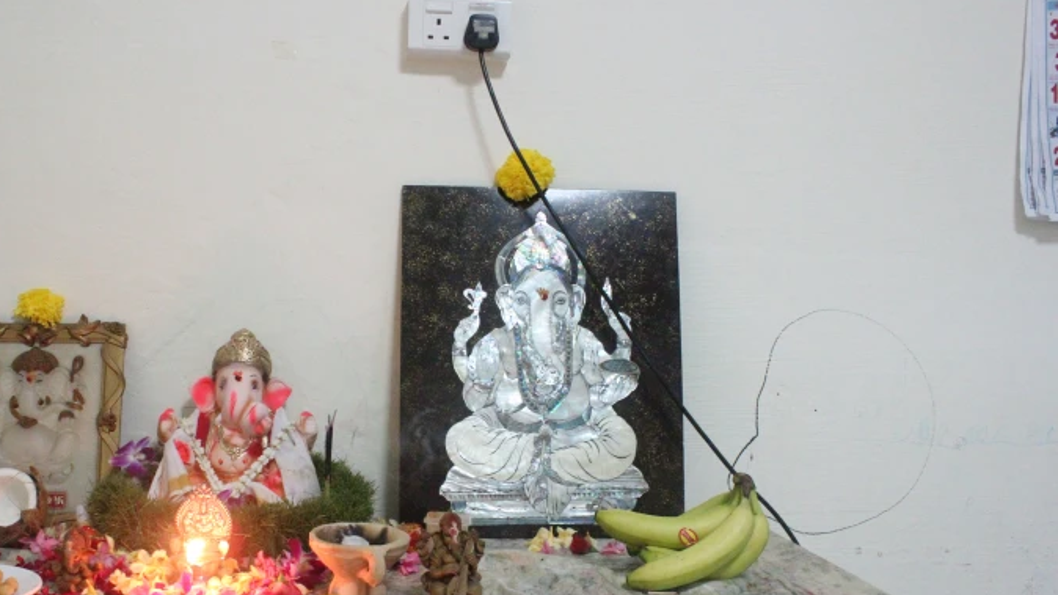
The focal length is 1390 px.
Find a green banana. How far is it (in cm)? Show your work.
Position in the image: (666, 523)
Endpoints: (605, 531), (729, 514)
Apparent span = sqrt((729 - 605)**2 + (531 - 514)**2) = 125 px
Physical span ~ 14.5 cm
Depth = focal length * physical span / apparent span = 1390 * 14.5 / 125 = 161.2 cm
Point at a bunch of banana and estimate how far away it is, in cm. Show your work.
Position in the image: (693, 539)
Endpoints: (609, 536), (766, 523)
Apparent span = sqrt((766 - 609)**2 + (536 - 523)**2) = 158 px
Physical span ~ 18.1 cm
Depth = focal length * physical span / apparent span = 1390 * 18.1 / 158 = 159.2 cm
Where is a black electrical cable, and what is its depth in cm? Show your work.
Position in the image: (609, 302)
Endpoints: (477, 52), (793, 537)
Apparent span = sqrt((793 - 477)**2 + (537 - 52)**2) = 579 px
Physical span ~ 77.2 cm
Depth = focal length * physical span / apparent span = 1390 * 77.2 / 579 = 185.3 cm
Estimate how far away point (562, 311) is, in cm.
183.7
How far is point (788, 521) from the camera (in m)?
1.96
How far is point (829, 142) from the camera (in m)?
1.94
